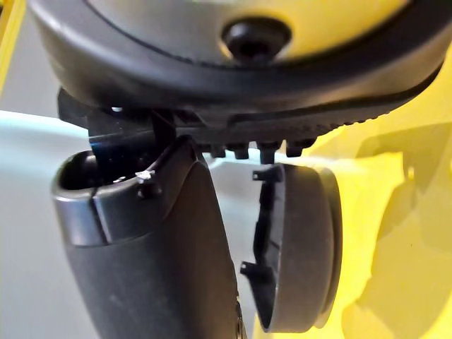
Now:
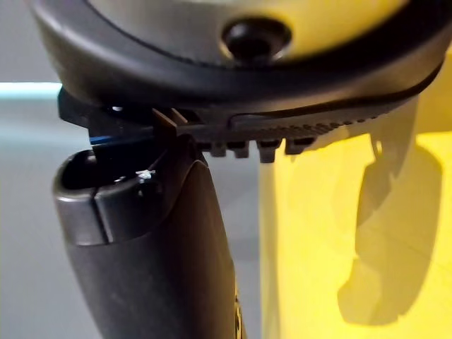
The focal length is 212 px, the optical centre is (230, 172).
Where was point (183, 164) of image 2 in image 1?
on the gripper
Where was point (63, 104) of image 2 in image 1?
on the gripper
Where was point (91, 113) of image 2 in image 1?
on the gripper
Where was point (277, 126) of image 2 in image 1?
on the gripper
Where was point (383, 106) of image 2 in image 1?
on the gripper
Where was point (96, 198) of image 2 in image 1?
on the gripper
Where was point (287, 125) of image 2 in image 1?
on the gripper
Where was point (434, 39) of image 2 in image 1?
on the gripper
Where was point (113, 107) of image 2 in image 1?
on the gripper
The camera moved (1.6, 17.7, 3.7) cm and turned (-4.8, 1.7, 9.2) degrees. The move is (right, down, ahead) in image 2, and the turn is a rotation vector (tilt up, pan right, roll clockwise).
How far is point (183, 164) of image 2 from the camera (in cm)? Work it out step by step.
In image 1: it moves with the camera, so can't triangulate
Depth by eye ≈ 6.4 cm
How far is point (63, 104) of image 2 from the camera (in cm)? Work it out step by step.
In image 1: it moves with the camera, so can't triangulate
Depth by eye ≈ 7.1 cm
